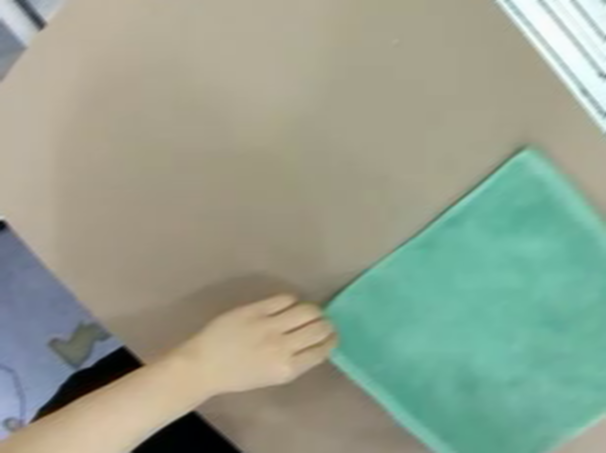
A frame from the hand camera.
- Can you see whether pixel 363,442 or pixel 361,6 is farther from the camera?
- pixel 363,442
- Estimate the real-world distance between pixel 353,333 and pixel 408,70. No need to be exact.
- 31 cm
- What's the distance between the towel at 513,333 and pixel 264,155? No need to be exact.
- 34 cm
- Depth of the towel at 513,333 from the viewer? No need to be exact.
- 79 cm
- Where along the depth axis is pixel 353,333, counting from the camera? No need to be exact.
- 82 cm
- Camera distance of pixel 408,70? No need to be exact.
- 70 cm
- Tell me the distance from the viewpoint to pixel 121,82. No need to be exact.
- 76 cm
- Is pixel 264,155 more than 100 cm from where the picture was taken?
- no
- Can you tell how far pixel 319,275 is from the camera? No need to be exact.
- 80 cm
